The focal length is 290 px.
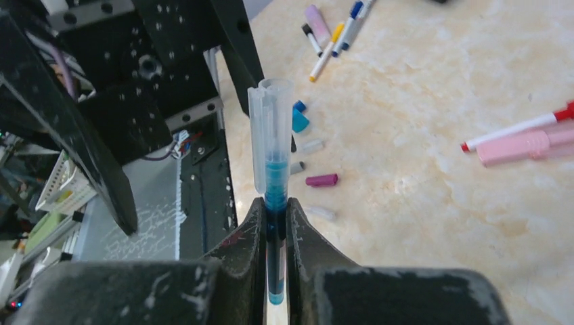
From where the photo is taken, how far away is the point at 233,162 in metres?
0.498

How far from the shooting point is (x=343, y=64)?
44.2 centimetres

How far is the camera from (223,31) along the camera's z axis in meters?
0.174

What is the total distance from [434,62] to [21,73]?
37.7cm

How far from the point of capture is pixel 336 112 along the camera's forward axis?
40.6 centimetres

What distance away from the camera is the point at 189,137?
60.9cm

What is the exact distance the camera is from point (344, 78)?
0.428 meters

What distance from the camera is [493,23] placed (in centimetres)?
32.3

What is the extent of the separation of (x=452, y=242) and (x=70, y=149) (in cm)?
28.4

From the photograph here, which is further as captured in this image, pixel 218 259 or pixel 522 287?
pixel 522 287

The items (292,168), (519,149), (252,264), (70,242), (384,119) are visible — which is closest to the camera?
(252,264)

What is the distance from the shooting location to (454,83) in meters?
0.319

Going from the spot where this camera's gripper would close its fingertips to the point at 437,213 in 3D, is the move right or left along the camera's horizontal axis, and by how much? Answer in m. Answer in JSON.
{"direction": "right", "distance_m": 0.144}

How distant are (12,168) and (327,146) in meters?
3.824

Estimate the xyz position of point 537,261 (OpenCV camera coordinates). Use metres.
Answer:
(0.186, 0.072, 0.215)

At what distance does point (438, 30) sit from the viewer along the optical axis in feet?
1.194

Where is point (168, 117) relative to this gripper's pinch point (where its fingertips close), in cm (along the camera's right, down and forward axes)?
(-8.2, -5.5, 6.2)

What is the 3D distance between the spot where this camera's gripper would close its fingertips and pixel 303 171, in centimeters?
24.7

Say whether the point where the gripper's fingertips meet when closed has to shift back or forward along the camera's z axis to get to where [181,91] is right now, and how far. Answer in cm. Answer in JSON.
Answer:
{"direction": "forward", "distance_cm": 6.0}

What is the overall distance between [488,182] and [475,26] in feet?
0.644

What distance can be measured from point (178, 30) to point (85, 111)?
0.075 meters

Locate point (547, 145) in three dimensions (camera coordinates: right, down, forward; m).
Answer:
(0.210, -0.015, 0.233)

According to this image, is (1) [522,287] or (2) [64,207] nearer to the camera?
(1) [522,287]

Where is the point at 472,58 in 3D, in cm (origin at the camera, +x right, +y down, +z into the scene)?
(20.4, -11.7, 31.9)

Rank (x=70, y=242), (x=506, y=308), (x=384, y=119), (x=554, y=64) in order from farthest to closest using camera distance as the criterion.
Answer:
1. (x=70, y=242)
2. (x=384, y=119)
3. (x=554, y=64)
4. (x=506, y=308)

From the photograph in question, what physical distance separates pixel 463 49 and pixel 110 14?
34.7 centimetres

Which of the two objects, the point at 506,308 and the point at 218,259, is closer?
the point at 218,259
